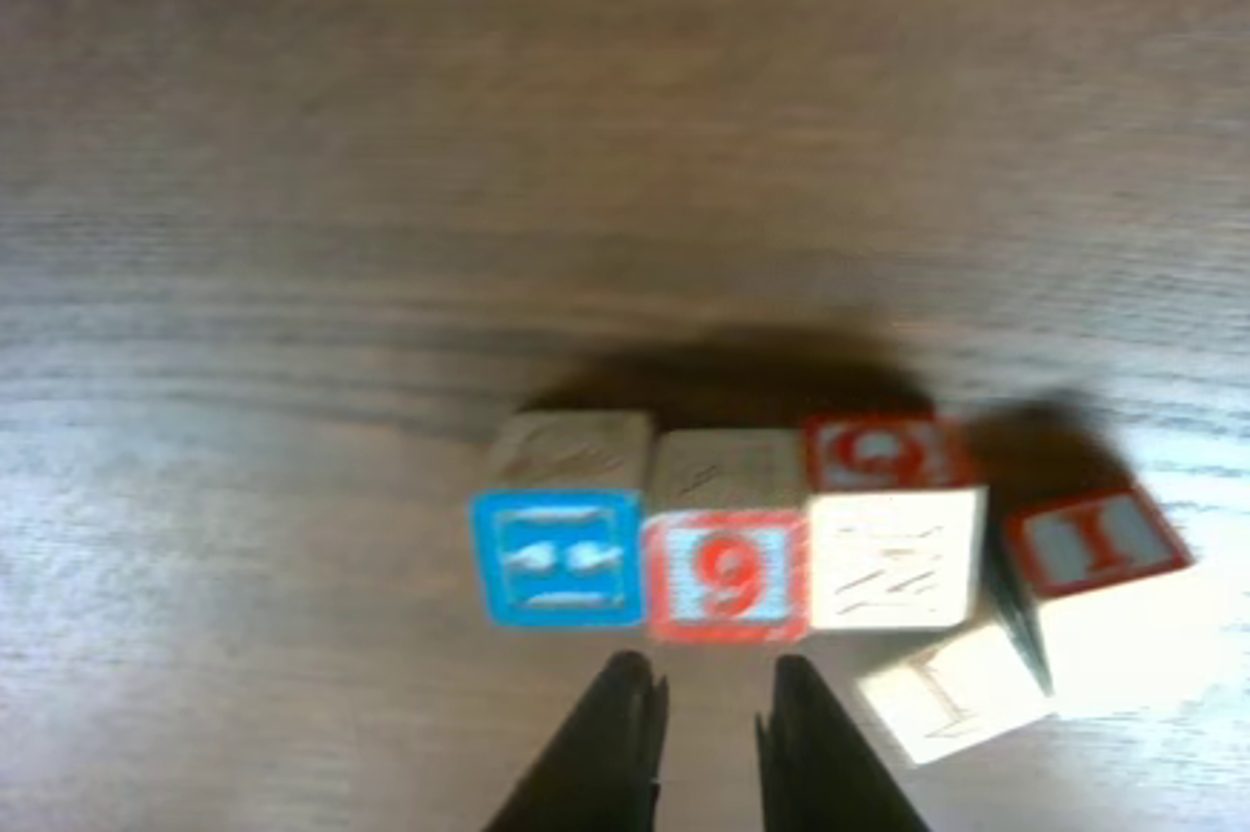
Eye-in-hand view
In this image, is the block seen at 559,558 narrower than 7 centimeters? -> Yes.
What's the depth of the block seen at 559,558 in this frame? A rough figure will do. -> ~17 centimeters.
